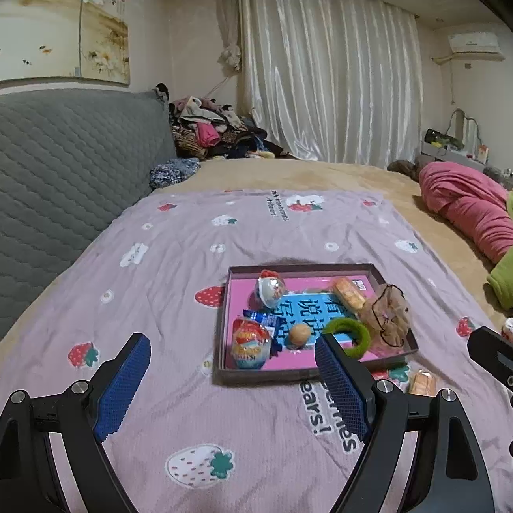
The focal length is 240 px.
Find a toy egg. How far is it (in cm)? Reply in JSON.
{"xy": [298, 335], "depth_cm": 34.5}
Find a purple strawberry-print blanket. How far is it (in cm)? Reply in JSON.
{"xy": [193, 444], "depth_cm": 23.4}
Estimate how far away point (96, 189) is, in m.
0.76
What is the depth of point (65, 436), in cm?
4.6
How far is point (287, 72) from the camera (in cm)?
181.5
